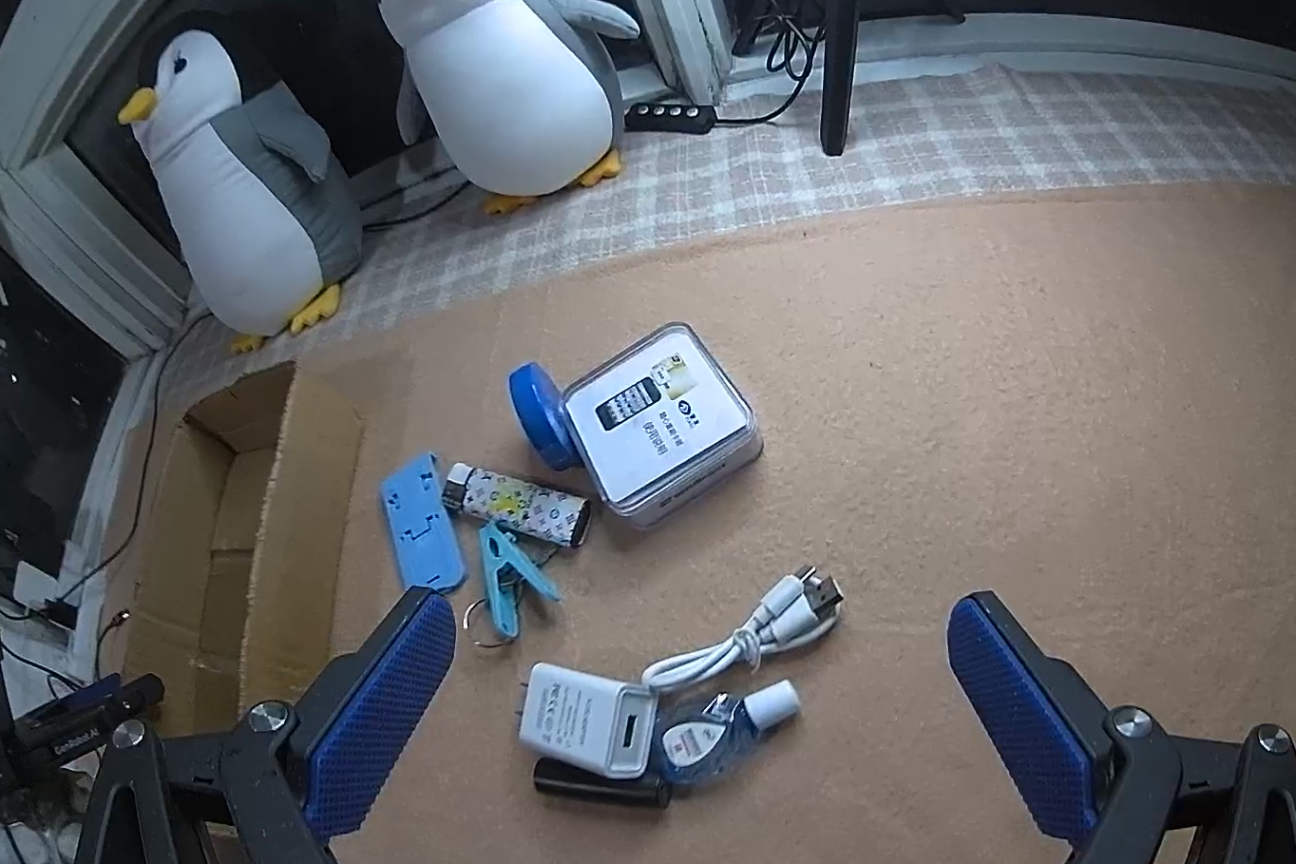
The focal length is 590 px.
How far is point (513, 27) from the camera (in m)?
0.271
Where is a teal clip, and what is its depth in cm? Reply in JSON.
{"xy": [505, 563], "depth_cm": 24.0}
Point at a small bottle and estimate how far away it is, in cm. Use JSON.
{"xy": [705, 735], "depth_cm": 18.7}
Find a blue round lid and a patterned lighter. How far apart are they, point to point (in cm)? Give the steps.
Blue round lid: pixel (536, 395), depth ≈ 23.8 cm
Patterned lighter: pixel (525, 508), depth ≈ 25.6 cm
Difference in the image plane ≈ 5.1 cm
Depth difference = 25.6 − 23.8 = 1.8 cm
Distance = √(difference in the image plane² + depth difference²) = √(5.1² + 1.8²) = 5.4 cm
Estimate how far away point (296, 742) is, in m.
0.059
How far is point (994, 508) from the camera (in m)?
0.213
